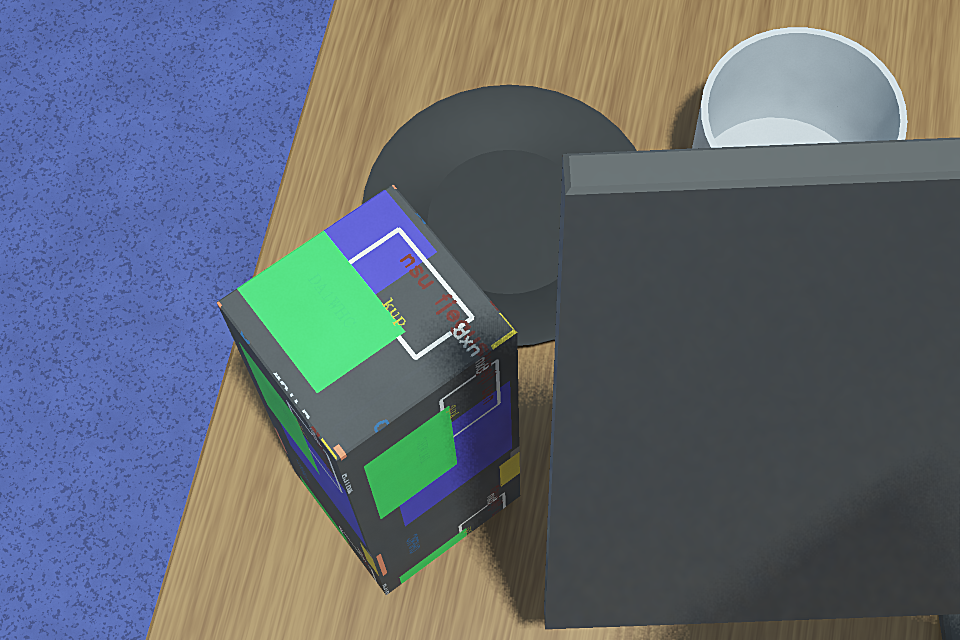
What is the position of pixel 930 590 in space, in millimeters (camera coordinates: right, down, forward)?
(159, 96, 532)

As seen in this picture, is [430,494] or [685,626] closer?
[430,494]

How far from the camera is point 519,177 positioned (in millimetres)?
738

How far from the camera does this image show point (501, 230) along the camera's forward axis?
726 millimetres

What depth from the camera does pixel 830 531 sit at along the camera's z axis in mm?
456

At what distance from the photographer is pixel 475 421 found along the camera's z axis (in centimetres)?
55.0

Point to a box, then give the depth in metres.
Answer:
(385, 384), 0.498 metres

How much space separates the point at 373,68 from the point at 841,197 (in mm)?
535

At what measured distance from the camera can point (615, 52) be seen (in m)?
0.770

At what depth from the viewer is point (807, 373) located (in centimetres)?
33.5

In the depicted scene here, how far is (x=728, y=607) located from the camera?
547mm

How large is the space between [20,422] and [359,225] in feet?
3.320

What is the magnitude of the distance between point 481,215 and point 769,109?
0.151 metres

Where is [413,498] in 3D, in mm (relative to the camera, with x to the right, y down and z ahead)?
(-25, 68, 575)

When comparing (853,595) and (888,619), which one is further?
(888,619)

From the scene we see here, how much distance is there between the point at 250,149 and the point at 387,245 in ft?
3.505

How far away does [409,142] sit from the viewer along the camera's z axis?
2.418 feet

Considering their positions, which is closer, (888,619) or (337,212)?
(888,619)
